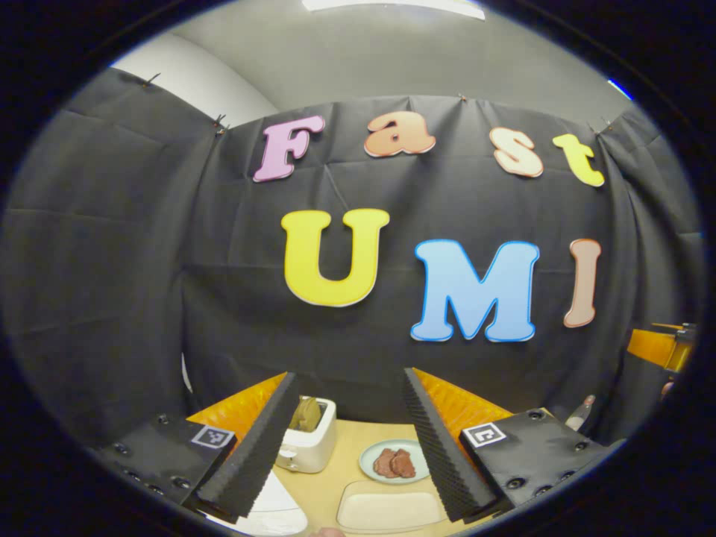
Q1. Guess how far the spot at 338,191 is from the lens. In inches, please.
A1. About 29.7 inches.

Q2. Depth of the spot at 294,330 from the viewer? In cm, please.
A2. About 72.0 centimetres.

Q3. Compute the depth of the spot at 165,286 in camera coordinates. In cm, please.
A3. About 71.7 centimetres.

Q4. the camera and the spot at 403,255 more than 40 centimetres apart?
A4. Yes.

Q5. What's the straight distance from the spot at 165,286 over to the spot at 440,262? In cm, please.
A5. About 100.2 centimetres.

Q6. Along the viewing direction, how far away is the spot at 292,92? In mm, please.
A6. About 1759 millimetres.

